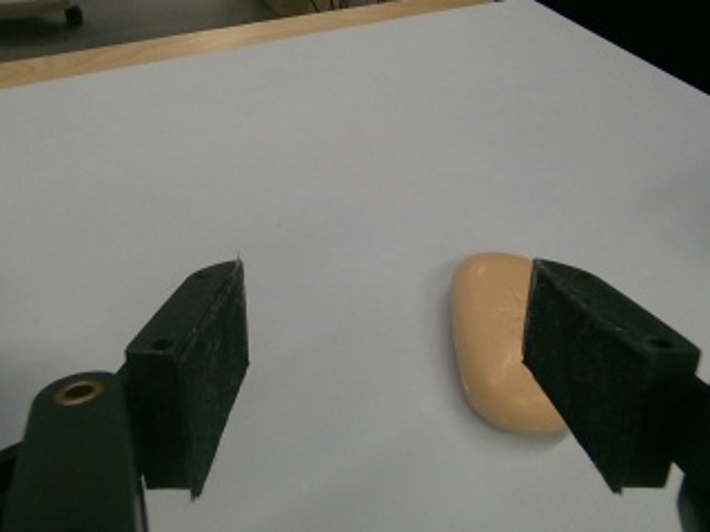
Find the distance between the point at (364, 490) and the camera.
Maybe 183 millimetres.
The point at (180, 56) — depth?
I'd estimate 392 millimetres.
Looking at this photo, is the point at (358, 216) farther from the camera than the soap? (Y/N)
Y.
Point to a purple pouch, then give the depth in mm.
The camera can't see the purple pouch from here.
